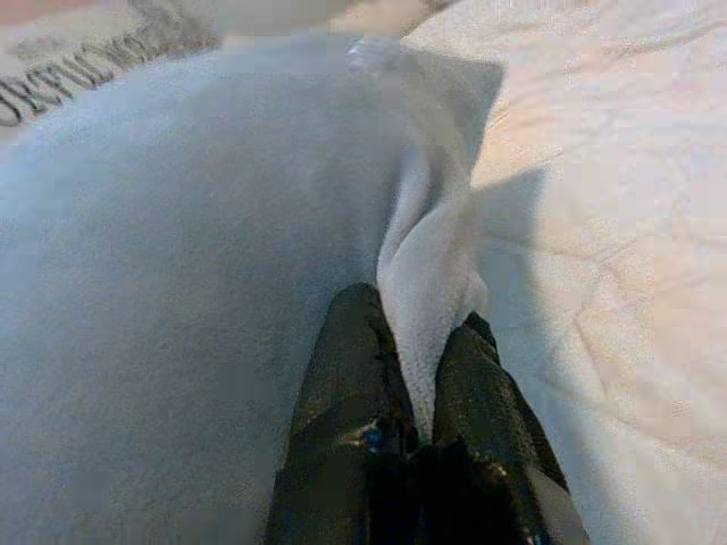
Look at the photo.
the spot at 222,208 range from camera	10.7 centimetres
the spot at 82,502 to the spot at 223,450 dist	2.0 centimetres
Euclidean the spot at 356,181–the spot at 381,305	4.3 centimetres
